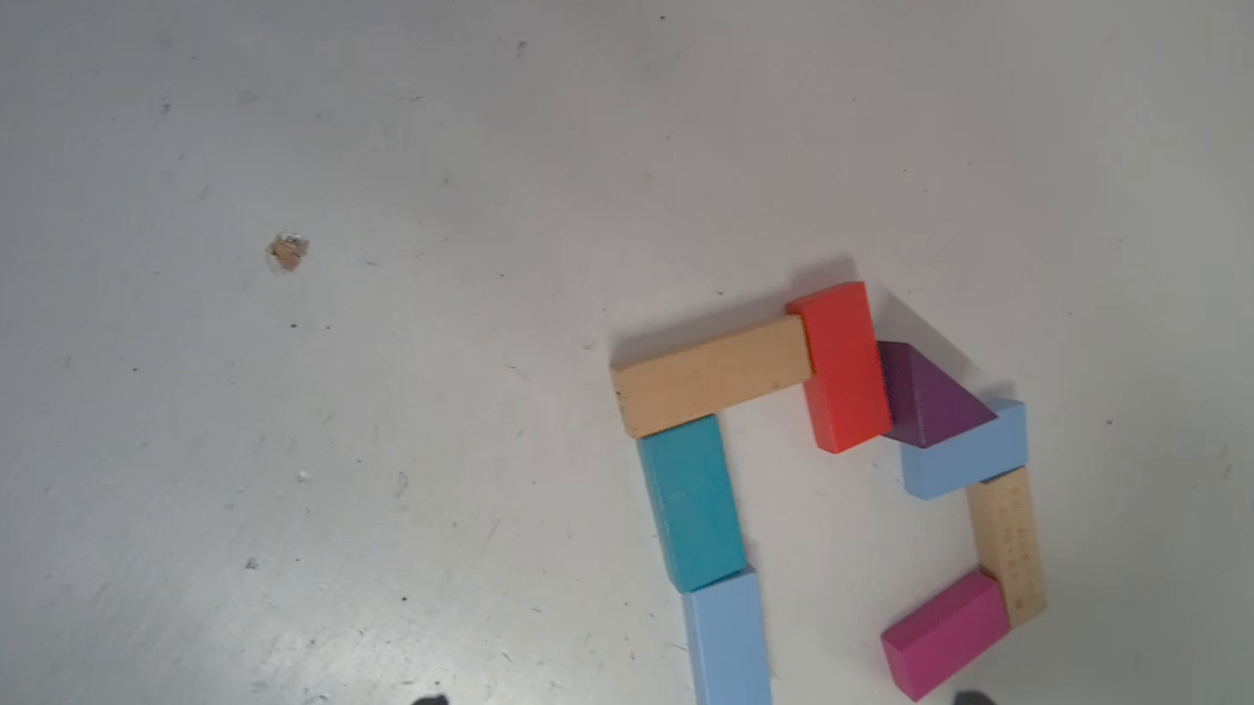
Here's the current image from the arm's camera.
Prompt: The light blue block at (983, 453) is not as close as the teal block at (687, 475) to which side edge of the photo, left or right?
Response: left

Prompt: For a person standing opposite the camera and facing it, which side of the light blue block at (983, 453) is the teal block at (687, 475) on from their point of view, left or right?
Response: right

